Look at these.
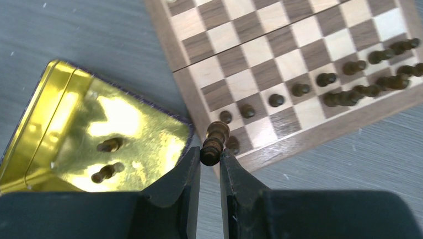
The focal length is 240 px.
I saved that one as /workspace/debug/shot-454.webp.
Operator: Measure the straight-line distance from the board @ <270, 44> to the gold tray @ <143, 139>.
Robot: approx. 18.9 cm
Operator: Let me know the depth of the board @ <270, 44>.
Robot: approx. 27.3 cm
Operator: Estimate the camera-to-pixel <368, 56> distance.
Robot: approx. 27.4 cm
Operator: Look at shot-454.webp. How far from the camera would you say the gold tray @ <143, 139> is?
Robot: approx. 29.8 cm
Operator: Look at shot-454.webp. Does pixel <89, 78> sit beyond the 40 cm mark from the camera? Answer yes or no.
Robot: no
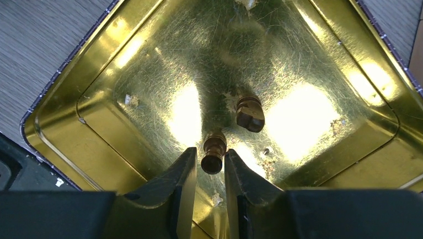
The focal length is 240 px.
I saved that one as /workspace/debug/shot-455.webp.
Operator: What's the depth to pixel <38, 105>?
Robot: approx. 12.5 cm
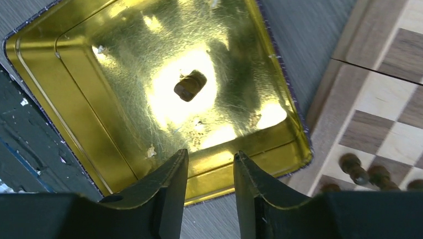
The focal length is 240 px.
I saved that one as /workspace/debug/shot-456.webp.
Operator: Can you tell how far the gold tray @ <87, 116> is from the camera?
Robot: approx. 21.6 cm
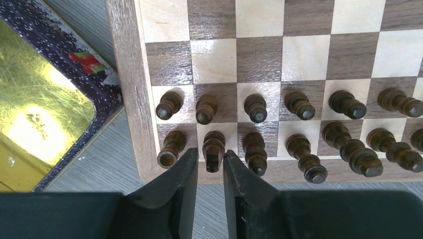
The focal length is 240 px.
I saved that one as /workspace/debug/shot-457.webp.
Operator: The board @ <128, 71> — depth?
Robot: approx. 16.9 cm
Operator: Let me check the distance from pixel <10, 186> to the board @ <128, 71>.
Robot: approx. 18.4 cm
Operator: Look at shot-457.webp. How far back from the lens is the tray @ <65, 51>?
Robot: approx. 15.6 cm
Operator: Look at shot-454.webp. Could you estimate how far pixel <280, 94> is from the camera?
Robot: approx. 27.6 cm
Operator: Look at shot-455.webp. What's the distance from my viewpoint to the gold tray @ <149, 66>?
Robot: approx. 16.2 cm
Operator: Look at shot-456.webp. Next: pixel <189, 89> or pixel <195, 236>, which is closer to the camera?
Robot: pixel <189, 89>
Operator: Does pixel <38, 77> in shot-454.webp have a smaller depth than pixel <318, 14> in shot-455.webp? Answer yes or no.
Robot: no
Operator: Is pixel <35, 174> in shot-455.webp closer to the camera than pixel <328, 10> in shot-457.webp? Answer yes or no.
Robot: no
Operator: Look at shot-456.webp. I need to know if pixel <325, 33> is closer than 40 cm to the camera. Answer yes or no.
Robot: yes
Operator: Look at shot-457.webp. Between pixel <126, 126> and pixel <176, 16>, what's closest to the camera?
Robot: pixel <176, 16>
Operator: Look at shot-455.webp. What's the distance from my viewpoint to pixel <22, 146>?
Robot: approx. 20.0 cm
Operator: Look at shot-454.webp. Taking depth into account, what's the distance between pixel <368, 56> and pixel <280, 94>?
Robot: approx. 11.1 cm
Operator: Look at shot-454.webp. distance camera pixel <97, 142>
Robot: approx. 29.9 cm
